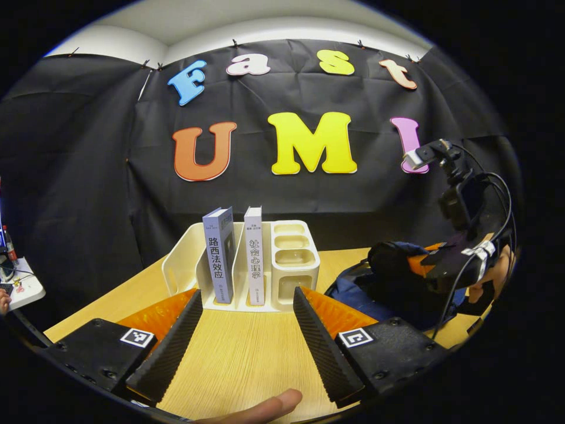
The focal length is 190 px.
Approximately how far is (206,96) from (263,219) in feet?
2.291

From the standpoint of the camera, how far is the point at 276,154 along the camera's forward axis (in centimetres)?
69.2

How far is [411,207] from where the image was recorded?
27.30 inches

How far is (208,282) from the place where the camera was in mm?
374

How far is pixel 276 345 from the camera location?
24.4 centimetres

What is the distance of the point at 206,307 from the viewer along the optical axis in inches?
13.43

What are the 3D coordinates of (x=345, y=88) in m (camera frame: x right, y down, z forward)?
(0.323, -0.638, 0.639)

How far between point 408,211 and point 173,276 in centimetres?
90.8

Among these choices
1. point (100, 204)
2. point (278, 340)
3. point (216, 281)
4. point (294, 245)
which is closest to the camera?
point (278, 340)

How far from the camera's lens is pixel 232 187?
0.700 meters

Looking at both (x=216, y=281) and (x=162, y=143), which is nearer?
(x=216, y=281)

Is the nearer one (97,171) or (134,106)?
(97,171)

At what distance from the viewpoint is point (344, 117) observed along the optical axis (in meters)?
0.657

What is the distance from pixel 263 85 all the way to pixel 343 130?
0.413 meters

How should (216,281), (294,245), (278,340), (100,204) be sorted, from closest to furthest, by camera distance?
(278,340)
(216,281)
(294,245)
(100,204)

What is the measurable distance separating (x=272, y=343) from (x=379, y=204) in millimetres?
680

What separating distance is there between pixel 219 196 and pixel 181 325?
0.668 m

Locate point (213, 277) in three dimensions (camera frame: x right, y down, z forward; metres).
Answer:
(-0.141, 0.156, 0.348)

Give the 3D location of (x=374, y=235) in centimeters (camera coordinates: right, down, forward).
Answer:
(40.1, 10.9, 72.8)

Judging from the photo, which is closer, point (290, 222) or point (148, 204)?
point (290, 222)

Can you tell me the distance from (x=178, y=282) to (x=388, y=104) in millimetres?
1133

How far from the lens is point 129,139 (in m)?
0.632

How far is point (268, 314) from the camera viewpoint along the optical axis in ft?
1.117
